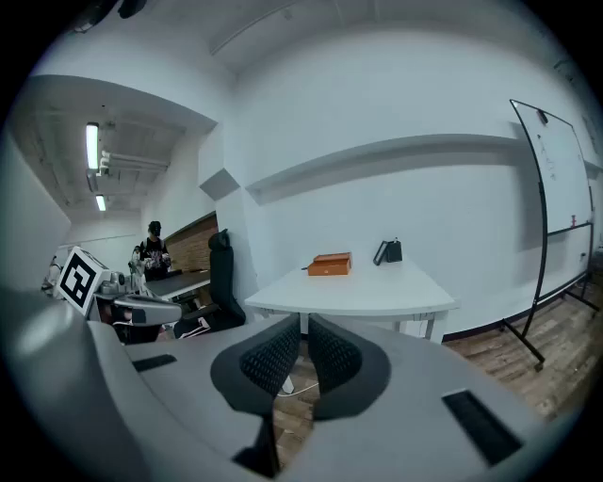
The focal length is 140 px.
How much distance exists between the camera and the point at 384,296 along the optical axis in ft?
1.526

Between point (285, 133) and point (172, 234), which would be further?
point (172, 234)

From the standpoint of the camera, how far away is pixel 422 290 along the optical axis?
1.372 feet

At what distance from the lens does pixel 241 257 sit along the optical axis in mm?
1219

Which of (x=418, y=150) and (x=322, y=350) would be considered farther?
(x=418, y=150)

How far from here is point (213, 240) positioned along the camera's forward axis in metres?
1.190

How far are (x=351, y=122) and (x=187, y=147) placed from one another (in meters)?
2.506

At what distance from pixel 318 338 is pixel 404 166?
114.9 centimetres

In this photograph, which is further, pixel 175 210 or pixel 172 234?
pixel 172 234

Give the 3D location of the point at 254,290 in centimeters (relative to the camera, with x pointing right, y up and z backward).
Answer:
(-42.2, -43.7, -120.3)

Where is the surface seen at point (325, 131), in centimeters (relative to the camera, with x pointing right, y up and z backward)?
(16.1, 75.9, -82.8)

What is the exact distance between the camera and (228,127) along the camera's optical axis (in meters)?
1.010

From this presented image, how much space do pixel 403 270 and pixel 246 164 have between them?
4.603ft

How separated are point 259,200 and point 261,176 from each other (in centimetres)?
27.5

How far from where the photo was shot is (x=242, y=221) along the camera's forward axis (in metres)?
1.163

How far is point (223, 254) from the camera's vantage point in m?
1.134

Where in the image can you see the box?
(331, 265)

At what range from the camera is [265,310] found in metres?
0.630
